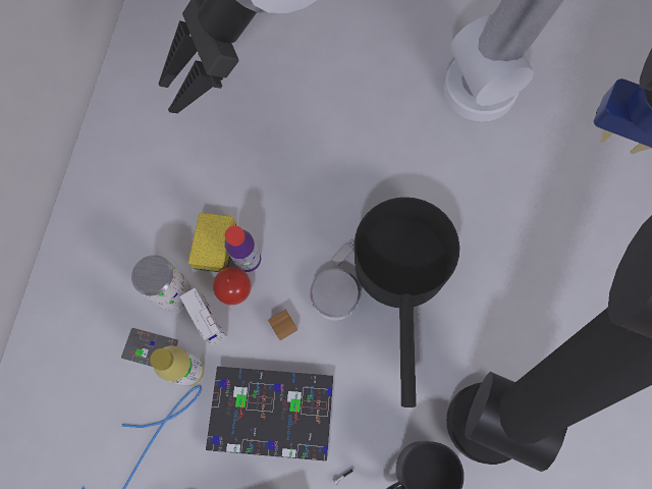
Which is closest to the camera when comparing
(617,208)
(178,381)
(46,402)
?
(178,381)

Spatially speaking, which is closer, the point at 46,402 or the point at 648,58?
the point at 648,58

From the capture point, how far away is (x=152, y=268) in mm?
923

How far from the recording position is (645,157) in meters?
1.09

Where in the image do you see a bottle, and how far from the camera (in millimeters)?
(177, 366), 865 millimeters

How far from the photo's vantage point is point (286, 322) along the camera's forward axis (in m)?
0.98

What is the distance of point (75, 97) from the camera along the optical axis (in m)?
1.11

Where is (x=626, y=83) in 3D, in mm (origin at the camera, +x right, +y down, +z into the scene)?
(376, -202, 740)

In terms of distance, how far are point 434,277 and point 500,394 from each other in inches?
12.09

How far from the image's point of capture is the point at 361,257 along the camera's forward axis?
1.04 m

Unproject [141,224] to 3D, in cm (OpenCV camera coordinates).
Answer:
(-33.8, -3.6, 107.7)

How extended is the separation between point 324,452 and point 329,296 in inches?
9.73

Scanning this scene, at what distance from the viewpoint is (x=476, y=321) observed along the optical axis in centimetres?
100.5

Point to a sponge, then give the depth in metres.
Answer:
(210, 242), 1.023 metres

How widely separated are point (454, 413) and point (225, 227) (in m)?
0.49

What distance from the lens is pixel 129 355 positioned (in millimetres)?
1004

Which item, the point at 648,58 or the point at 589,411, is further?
the point at 648,58

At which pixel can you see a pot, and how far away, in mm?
[405,264], 1036 mm

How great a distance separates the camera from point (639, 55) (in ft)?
3.79

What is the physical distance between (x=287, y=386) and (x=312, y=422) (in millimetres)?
68
